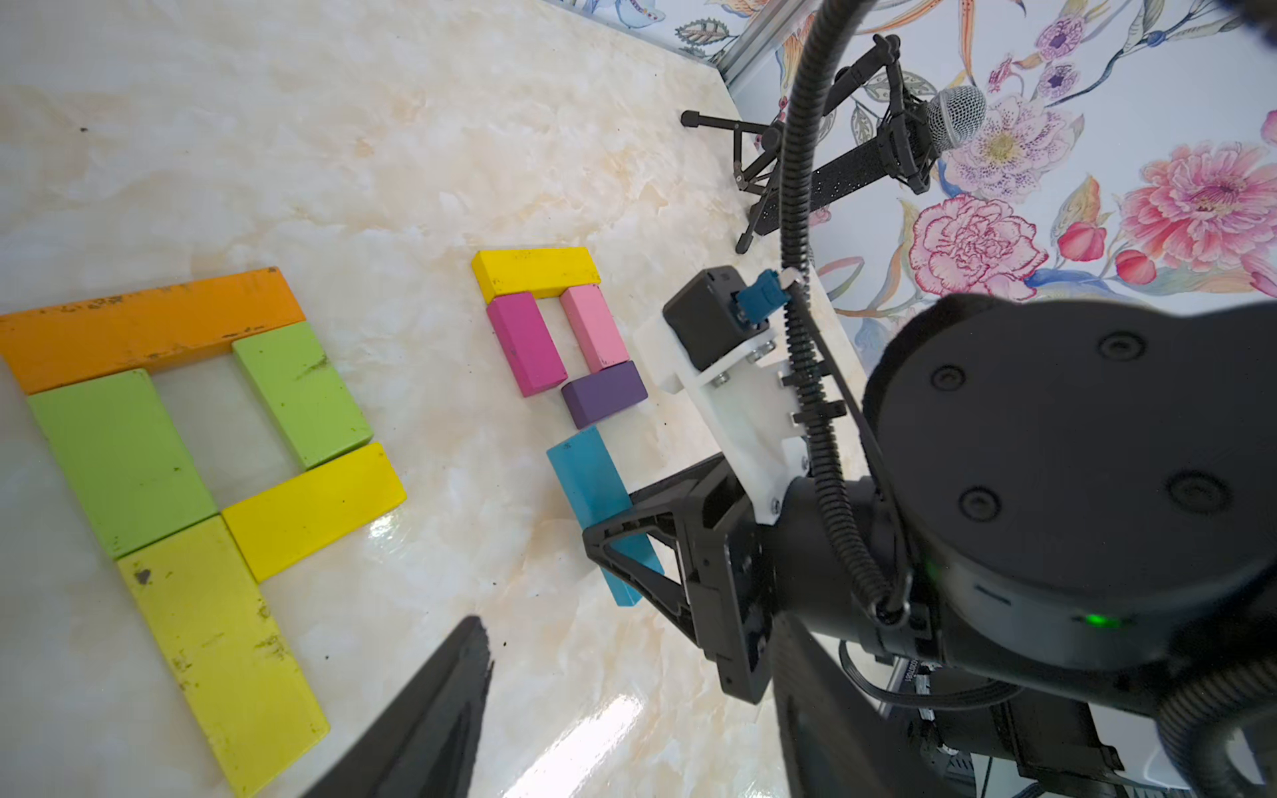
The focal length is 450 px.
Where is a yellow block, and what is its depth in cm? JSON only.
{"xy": [537, 270], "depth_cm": 30.3}
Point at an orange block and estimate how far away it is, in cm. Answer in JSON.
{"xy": [138, 330], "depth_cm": 17.2}
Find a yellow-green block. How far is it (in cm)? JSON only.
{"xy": [214, 650], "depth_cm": 15.7}
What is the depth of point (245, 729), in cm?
15.5
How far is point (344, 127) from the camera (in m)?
0.269
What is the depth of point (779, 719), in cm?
9.2
